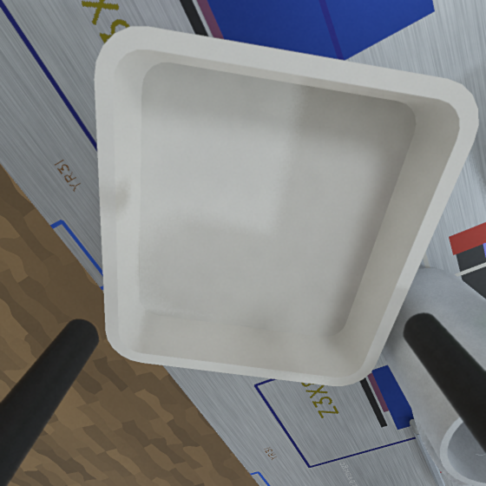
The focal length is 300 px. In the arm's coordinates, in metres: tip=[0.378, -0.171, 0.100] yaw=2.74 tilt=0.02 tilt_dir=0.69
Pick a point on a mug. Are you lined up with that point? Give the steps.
Mug: at (419, 385)
Going straight down, the gripper lands at: (249, 234)
Offset right in the picture ≈ 0.077 m
Offset up in the picture ≈ -0.052 m
Picture right, in the arm's axes = (cos(yaw), sin(yaw)) = (cos(2.74), sin(2.74)) = (-0.920, 0.391)
Picture up, in the arm's axes = (-sin(yaw), cos(yaw)) = (-0.391, -0.920)
Move = offset right × picture right + offset up × picture up = 0.077 × (-0.920, 0.391) + (-0.052) × (-0.391, -0.920) = (-0.051, 0.078) m
Target = tip + move = (0.378, -0.171) + (-0.051, 0.078) = (0.327, -0.093) m
Distance to move = √((-0.051)² + 0.078²) = 0.093 m
Lined up (within 0.02 m)? 0.093 ≥ 0.02, so no
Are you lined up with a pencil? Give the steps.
Pencil: at (428, 460)
Going straight down, the gripper lands at: (249, 234)
Offset right in the picture ≈ 0.147 m
Offset up in the picture ≈ -0.205 m
Picture right, in the arm's axes = (cos(yaw), sin(yaw)) = (cos(2.74), sin(2.74)) = (-0.920, 0.391)
Picture up, in the arm's axes = (-sin(yaw), cos(yaw)) = (-0.391, -0.920)
Move = offset right × picture right + offset up × picture up = 0.147 × (-0.920, 0.391) + (-0.205) × (-0.391, -0.920) = (-0.055, 0.246) m
Target = tip + move = (0.378, -0.171) + (-0.055, 0.246) = (0.323, 0.075) m
Distance to move = √((-0.055)² + 0.246²) = 0.252 m
Lined up (within 0.02 m)? 0.252 ≥ 0.02, so no
